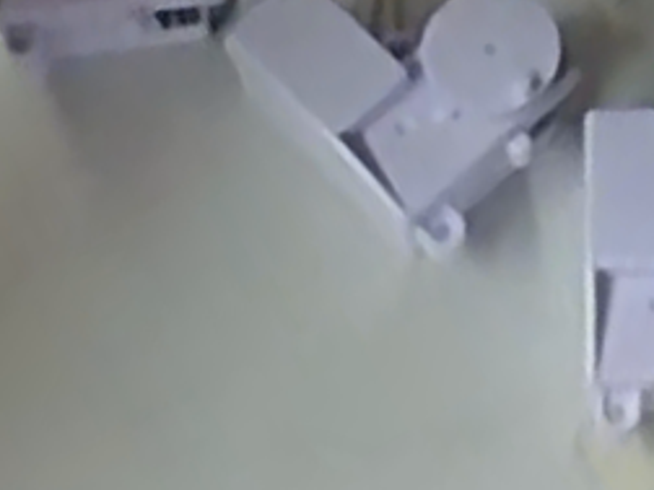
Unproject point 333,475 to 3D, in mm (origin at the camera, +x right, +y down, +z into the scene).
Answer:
(1, 38, 300)

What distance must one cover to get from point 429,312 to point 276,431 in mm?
33

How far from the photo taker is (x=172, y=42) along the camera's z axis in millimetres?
326

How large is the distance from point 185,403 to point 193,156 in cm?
4.4

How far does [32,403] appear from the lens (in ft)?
1.026

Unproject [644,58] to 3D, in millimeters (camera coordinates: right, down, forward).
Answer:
(56, -33, 318)

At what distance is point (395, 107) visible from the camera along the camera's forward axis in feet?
0.977

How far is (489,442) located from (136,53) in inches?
3.71

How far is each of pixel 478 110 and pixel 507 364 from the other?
43 mm

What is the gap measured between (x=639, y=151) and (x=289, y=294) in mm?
66

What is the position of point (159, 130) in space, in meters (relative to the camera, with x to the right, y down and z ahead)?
(-0.029, -0.020, 0.322)

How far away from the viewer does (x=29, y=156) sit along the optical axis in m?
0.321

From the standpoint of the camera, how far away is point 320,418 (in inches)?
11.98

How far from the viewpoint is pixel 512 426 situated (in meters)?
0.297

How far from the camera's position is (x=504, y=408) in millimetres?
299

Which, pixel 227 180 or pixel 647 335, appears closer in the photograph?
pixel 647 335

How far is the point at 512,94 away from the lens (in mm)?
292

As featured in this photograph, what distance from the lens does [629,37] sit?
320mm

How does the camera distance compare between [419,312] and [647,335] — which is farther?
[419,312]
